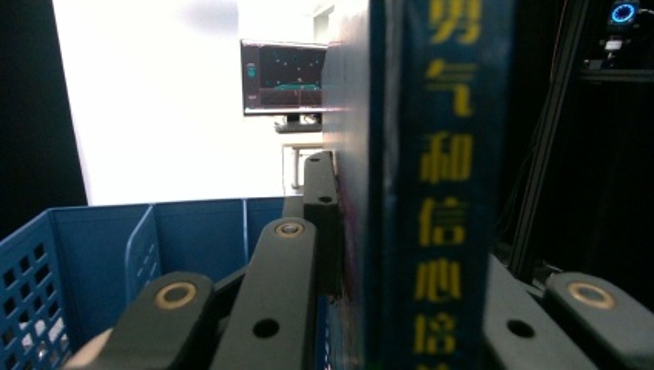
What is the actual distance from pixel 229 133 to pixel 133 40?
0.529m

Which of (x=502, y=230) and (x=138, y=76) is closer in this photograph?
(x=138, y=76)

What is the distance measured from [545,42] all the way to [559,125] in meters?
0.330

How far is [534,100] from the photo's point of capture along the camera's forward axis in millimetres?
1384

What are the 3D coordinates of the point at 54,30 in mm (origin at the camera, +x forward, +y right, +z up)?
(904, -738, 421)

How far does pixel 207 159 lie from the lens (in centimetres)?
158.4

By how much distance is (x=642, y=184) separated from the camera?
119.3cm

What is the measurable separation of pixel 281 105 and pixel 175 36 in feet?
1.812

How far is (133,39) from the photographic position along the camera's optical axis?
4.251 ft

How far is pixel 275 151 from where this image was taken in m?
1.797

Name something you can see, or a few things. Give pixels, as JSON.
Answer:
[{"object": "book", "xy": [432, 185]}]

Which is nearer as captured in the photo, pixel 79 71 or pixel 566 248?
pixel 79 71

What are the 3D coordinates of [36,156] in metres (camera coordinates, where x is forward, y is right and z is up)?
(0.962, -0.840, 0.081)

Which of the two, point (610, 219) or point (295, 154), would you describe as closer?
point (610, 219)

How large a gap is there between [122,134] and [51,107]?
42.1 cm

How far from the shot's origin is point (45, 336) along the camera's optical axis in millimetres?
270

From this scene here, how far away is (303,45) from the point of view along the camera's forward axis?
1.640 metres

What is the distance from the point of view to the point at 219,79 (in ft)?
4.968
